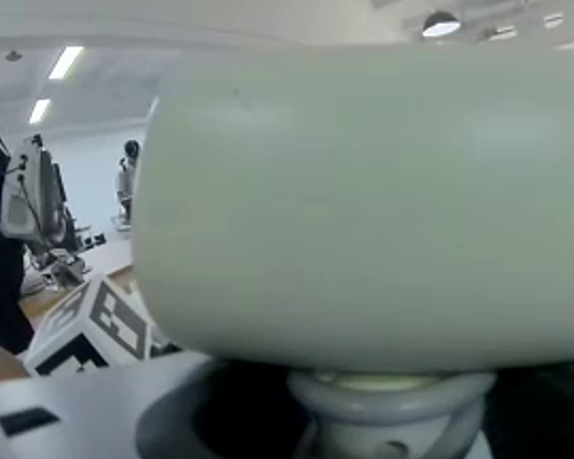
How far does the camera sit from pixel (x=224, y=28)? (in m) No need to be exact. Reply in plain English.
That's 3.0 m.
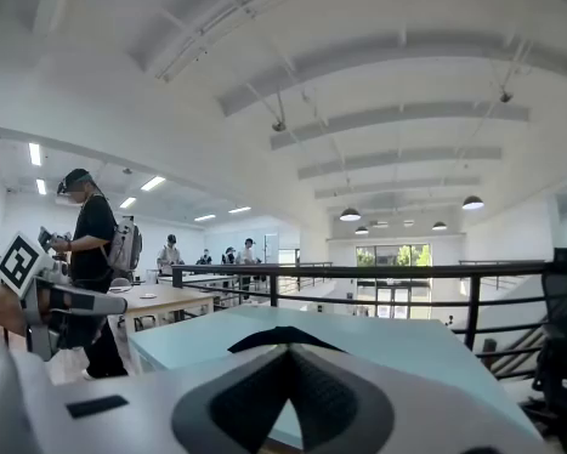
How far does the camera sit from pixel (x=308, y=272)? (in m) No need to be exact. Reply in plain English.
That's 1.3 m.
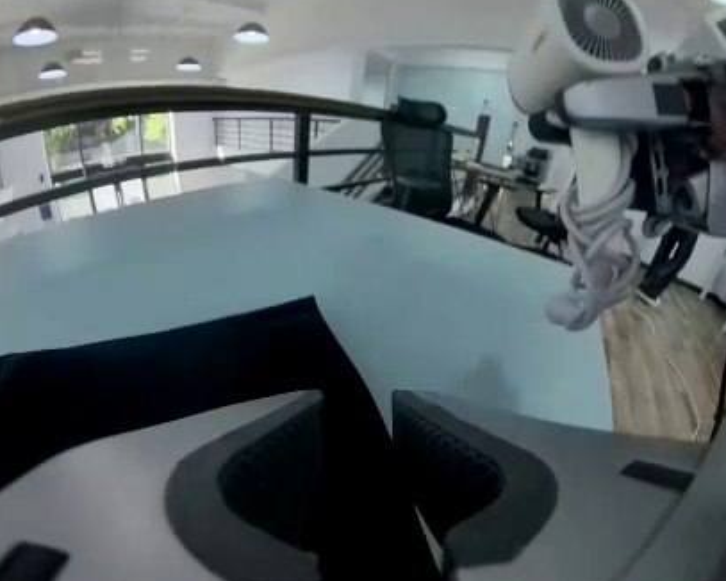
How far does the camera sit from pixel (x=489, y=310)? (in m) No need to be exact. Reply in plain English.
That's 0.3 m.
